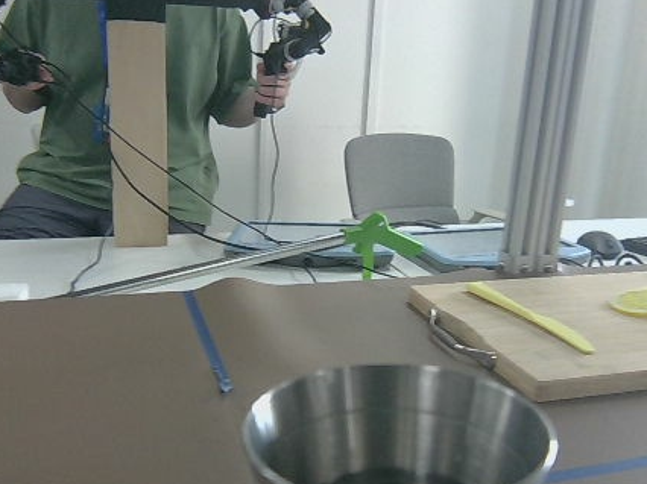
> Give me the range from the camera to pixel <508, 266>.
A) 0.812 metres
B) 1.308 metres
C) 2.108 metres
A
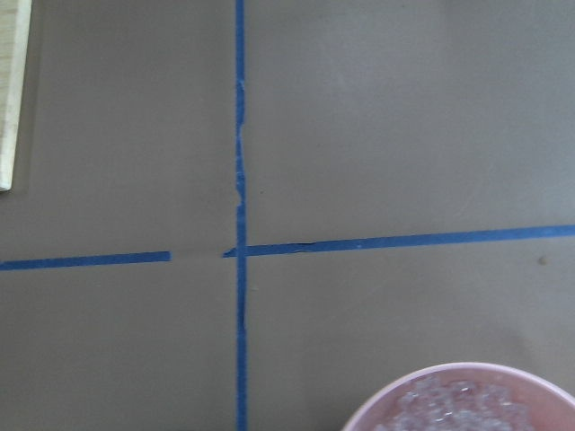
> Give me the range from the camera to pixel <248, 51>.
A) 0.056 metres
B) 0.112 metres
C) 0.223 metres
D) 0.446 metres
D
